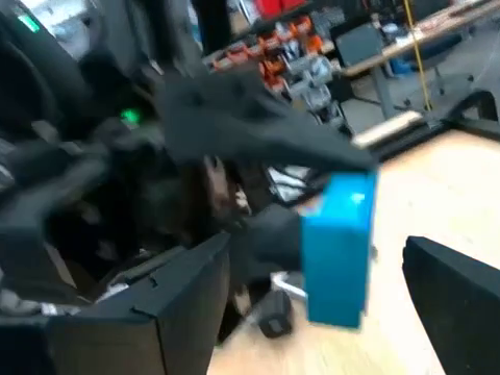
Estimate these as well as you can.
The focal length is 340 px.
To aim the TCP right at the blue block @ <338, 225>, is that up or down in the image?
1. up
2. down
1

